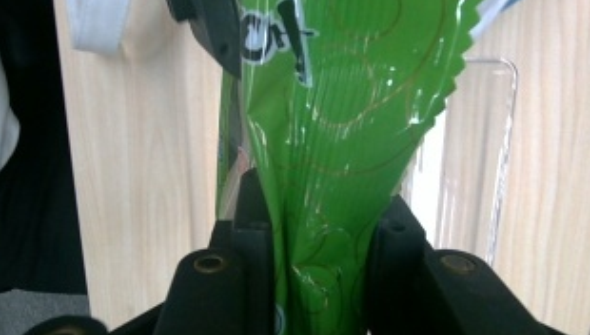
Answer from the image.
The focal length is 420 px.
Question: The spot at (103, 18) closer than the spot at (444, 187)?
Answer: yes

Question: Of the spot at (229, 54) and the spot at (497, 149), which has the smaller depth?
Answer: spot at (229, 54)

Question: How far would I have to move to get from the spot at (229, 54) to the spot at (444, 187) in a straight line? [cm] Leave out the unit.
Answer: 25.7

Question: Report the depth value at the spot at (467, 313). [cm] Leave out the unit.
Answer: 6.1

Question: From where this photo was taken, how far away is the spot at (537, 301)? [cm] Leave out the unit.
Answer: 34.6

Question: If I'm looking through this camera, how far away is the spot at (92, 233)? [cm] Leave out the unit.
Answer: 30.9

